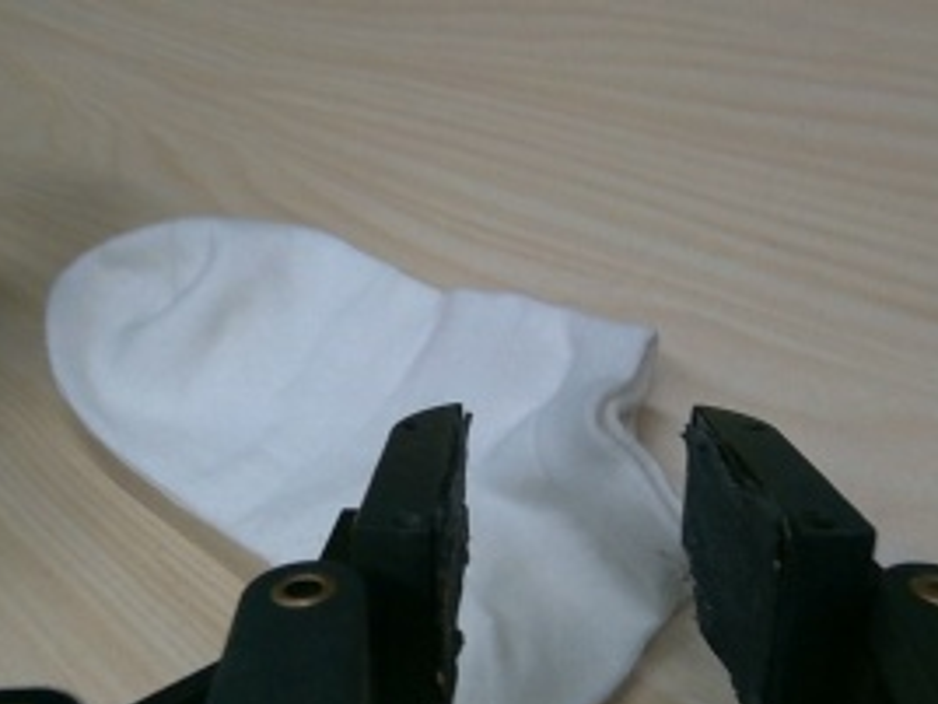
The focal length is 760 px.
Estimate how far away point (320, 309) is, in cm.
19.7
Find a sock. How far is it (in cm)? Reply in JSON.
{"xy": [250, 344], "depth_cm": 19.5}
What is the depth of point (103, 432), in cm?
18.9
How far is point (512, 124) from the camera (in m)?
0.234
